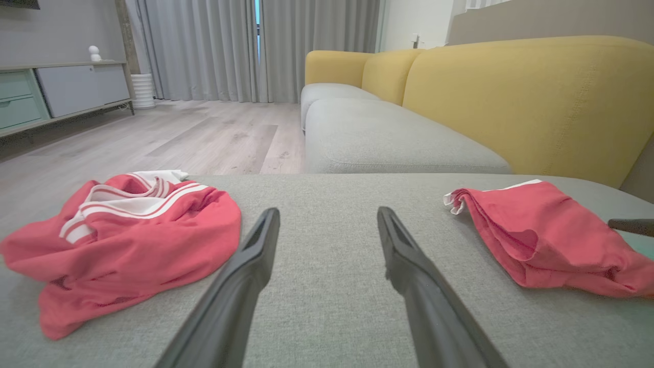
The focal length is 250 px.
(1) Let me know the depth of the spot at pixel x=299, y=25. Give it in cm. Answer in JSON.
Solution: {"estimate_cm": 311.5}
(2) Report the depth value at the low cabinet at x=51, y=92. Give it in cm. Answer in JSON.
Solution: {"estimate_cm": 155.3}
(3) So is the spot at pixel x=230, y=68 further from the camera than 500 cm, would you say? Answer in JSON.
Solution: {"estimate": false}
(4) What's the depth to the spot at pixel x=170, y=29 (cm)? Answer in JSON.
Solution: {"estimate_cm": 299.0}
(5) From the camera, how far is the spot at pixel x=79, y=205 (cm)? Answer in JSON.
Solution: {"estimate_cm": 21.9}
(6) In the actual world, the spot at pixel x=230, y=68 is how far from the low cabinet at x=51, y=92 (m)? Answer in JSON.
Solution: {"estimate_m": 2.040}
